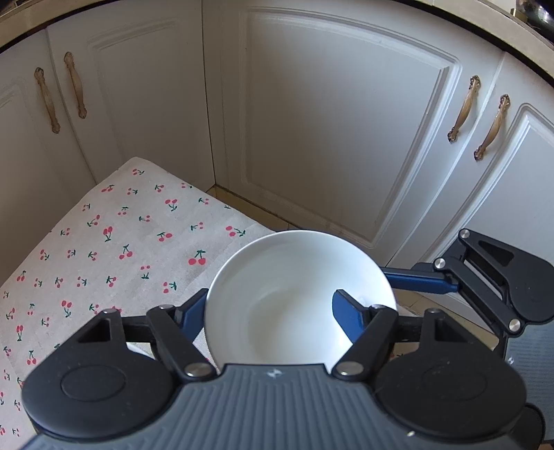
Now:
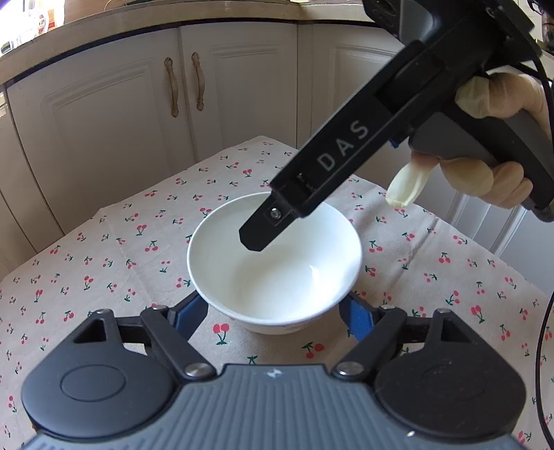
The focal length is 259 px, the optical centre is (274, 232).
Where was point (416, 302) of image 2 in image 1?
hidden
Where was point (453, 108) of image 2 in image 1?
moved
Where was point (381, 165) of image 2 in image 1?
[305, 147]
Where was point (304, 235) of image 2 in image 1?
hidden
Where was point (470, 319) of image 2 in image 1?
hidden
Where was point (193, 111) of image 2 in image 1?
[75, 121]
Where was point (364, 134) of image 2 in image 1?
moved
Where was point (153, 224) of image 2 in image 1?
[27, 326]
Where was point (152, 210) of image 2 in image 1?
[24, 304]
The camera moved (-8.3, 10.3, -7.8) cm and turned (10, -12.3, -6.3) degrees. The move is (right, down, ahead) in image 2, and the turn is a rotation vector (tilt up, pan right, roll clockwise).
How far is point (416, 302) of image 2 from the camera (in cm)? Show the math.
Same point in image 1: hidden, so can't triangulate
Depth ≈ 17.8 cm
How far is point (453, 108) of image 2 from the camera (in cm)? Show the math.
Same point in image 1: it moved, so can't triangulate
Depth ≈ 7.5 cm
